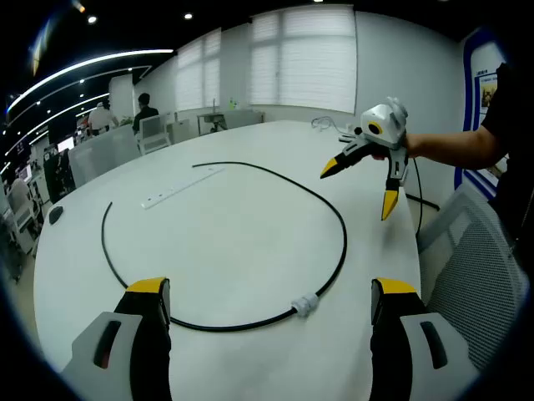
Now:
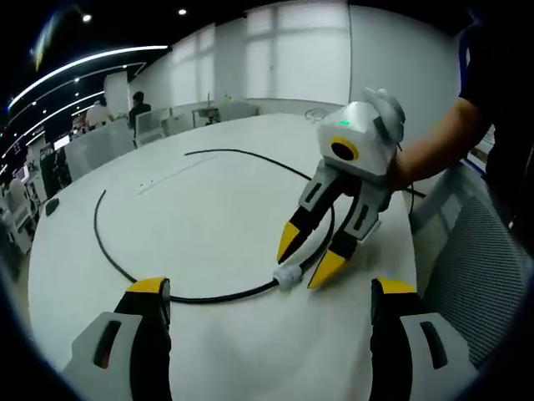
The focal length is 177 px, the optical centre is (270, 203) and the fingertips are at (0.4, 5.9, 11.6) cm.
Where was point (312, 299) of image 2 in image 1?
[326, 325]
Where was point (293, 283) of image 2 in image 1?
[310, 311]
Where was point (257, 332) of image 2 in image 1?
[275, 358]
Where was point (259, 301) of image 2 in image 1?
[274, 330]
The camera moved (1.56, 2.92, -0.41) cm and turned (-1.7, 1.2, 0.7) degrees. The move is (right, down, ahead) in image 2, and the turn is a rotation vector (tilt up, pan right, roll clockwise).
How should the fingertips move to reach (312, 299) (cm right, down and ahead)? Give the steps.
Same point in image 1: (326, 325)
Lens distortion: too large to triangulate
Estimated depth ≈ 16.8 cm
Right of the camera ≈ 4.6 cm
Down from the camera ≈ 10.5 cm
From the fingertips = (right, down, depth) - fingertips = (4.6, 10.5, 16.8) - (0.4, 5.9, 11.6) = (4.2, 4.6, 5.2) cm
If I closed now, would that point be between the fingertips? no
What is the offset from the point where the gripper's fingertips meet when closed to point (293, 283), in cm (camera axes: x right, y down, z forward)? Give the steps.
Same point in image 1: (310, 311)
Lens distortion: too large to triangulate
Estimated depth ≈ 18.4 cm
Right of the camera ≈ 2.6 cm
Down from the camera ≈ 9.1 cm
From the fingertips = (right, down, depth) - fingertips = (2.6, 9.1, 18.4) - (0.4, 5.9, 11.6) = (2.2, 3.2, 6.8) cm
If I closed now, would that point be between the fingertips? no
